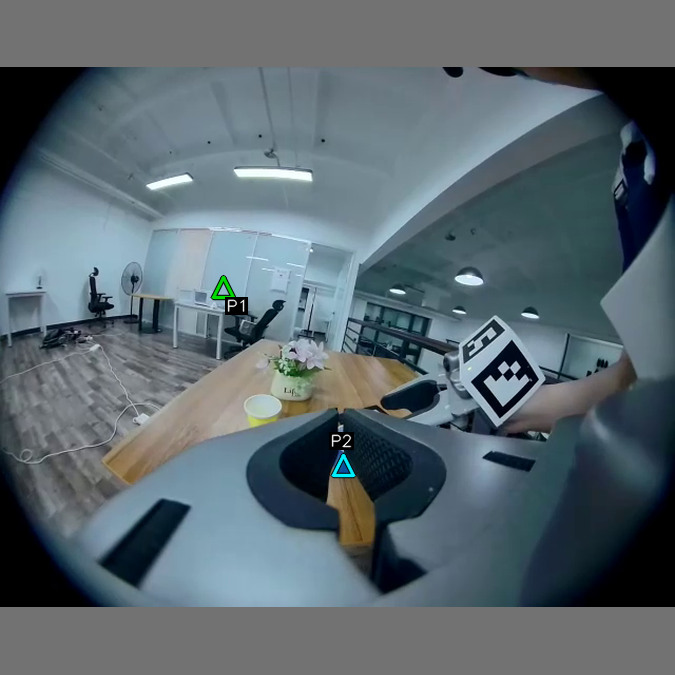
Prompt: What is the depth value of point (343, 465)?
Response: about 0.24 m

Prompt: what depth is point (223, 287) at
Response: about 2.92 m

